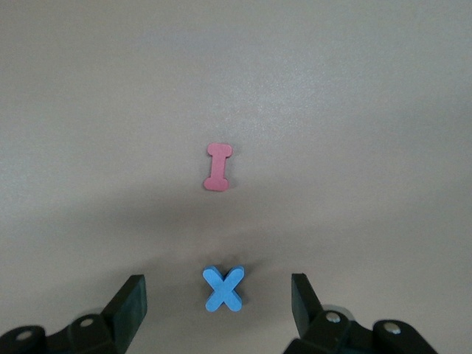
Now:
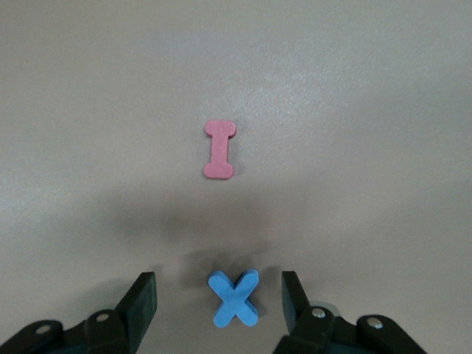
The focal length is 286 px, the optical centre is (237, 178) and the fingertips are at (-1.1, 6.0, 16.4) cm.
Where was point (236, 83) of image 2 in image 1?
[235, 112]
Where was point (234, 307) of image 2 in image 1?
[222, 295]
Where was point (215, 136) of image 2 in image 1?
[215, 156]
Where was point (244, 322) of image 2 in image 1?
[230, 308]
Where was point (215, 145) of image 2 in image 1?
[215, 163]
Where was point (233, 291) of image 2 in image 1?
[223, 282]
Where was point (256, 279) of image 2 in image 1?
[242, 273]
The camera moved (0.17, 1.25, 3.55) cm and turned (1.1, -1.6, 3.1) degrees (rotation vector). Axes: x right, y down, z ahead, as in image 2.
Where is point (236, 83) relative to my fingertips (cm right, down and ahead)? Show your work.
In image 1: (235, 112)
Lens distortion: small
Corrected for the turn = (235, 112) rotated by (-1.1, 1.6, -3.1) degrees = (240, 118)
Shift in y = 118 - 83 = 35 px
Pixels from centre = 118 - 178 = -60 px
Depth = (focal length × move down - pixels from centre × move ahead) / shift = (286 × 1.25 - (-60) × 3.55) / 35 = (357.5 - (-213)) / 35 = 570.5 / 35 = 16.3 cm
Right of the camera = (x - centre x) × depth / focal length = (236 - 237) × 16.3 / 286 = -0.1 cm
Down from the camera = (y - centre y) × depth / focal length = (83 - 178) × 16.3 / 286 = -5.4 cm
Offset = (right, down, depth) - fingertips = (-0.1, -5.4, 16.3) - (-1.1, 6.0, 16.4) = (1.0, -11.4, -0.1) cm
Between the fingers? no
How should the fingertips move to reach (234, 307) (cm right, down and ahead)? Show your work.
In image 1: (222, 295)
Lens distortion: small
Corrected for the turn = (222, 295) rotated by (-1.1, 1.6, -3.1) degrees = (236, 302)
Shift in y = 302 - 307 = -5 px, too small to triangulate
Estimated depth ≈ 16.3 cm
Right of the camera = (x - centre x) × depth / focal length = (234 - 237) × 16.3 / 286 = -0.2 cm
Down from the camera = (y - centre y) × depth / focal length = (307 - 178) × 16.3 / 286 = 7.4 cm
Offset = (right, down, depth) - fingertips = (-0.2, 7.4, 16.3) - (-1.1, 6.0, 16.4) = (0.9, 1.4, -0.1) cm
Between the fingers? maybe
